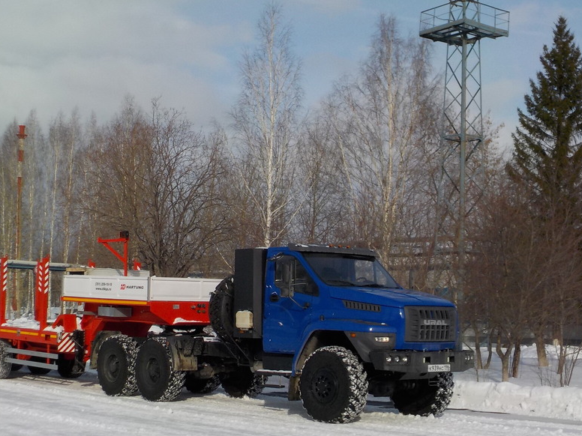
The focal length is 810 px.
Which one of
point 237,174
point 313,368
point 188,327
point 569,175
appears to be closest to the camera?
point 313,368

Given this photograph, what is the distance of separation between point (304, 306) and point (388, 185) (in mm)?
16176

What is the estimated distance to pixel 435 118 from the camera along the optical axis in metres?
31.9

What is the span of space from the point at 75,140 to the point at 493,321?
1424 inches

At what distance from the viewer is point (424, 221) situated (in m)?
23.9

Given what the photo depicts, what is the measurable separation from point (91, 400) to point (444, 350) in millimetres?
6052

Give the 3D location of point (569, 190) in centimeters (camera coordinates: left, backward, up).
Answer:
(-904, -2652, 89)

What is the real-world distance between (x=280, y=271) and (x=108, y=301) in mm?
4005

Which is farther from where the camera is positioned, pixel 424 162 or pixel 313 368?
pixel 424 162

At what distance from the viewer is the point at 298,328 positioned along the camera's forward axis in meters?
12.4

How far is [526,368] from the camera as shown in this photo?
82.0 feet

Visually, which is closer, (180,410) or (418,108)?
(180,410)

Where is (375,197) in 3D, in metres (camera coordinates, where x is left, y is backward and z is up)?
(-2.86, -27.51, 0.70)

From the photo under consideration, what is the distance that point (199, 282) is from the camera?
49.0 ft

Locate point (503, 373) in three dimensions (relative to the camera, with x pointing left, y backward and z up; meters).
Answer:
(-5.16, -19.87, -3.77)

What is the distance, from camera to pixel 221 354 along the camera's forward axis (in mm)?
13855

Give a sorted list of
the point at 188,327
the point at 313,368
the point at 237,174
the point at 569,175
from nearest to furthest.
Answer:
the point at 313,368 < the point at 188,327 < the point at 569,175 < the point at 237,174

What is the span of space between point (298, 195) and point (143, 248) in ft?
28.4

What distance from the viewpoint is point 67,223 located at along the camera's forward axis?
46.3 m

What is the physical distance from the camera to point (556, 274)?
19.3 meters

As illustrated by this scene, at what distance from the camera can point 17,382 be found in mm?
16611

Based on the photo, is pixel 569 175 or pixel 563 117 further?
pixel 563 117

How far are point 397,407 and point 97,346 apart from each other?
5.89m
